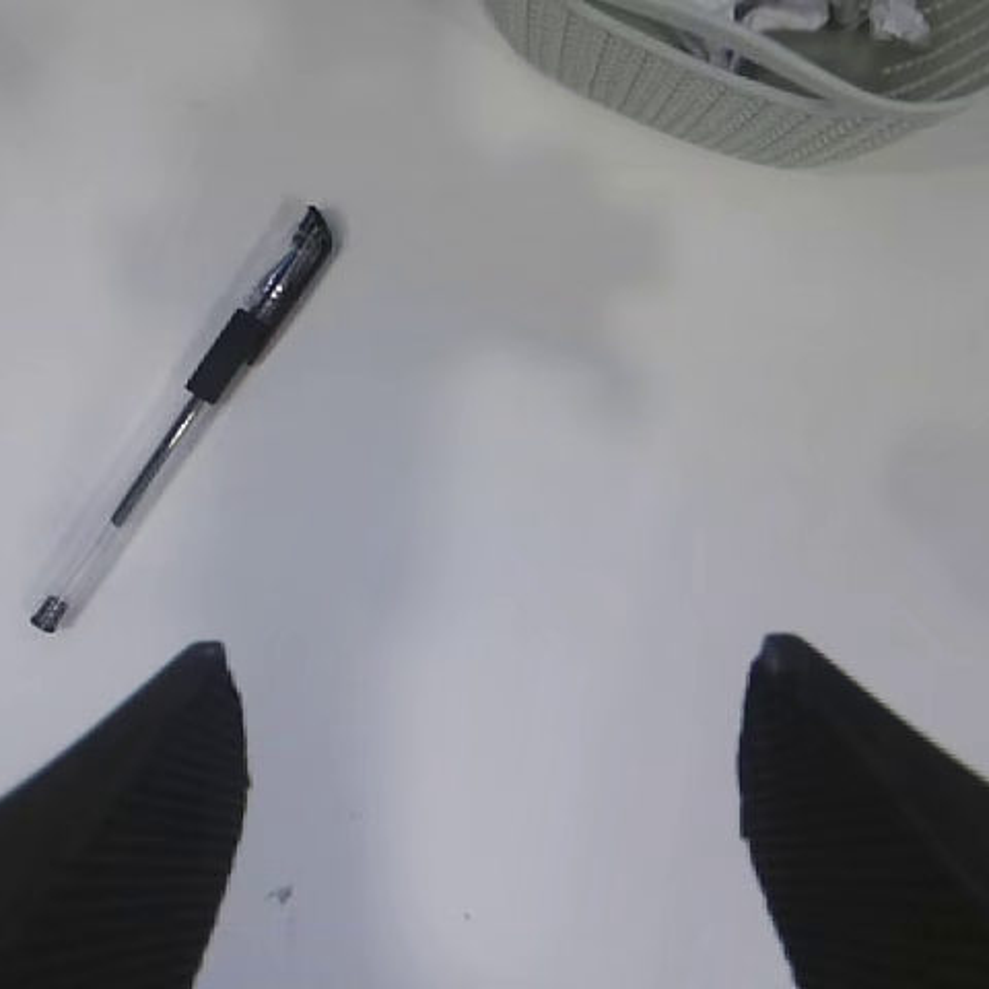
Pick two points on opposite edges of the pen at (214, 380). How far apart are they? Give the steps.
True size ≈ 14.7 cm
Edge pixels: (39, 626), (326, 224)
Size in pixels = √((326 - 39)² + (626 - 224)²) = 494 px
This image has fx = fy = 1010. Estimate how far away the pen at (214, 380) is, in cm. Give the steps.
Depth = focal length · true size / size in pixels = 1010 · 14.7 / 494 = 30.1 cm
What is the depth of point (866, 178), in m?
0.325
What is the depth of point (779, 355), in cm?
32.2
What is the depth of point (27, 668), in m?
0.306
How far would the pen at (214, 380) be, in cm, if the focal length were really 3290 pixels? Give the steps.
Depth = focal length · true size / size in pixels = 3290 · 14.7 / 494 = 97.9 cm
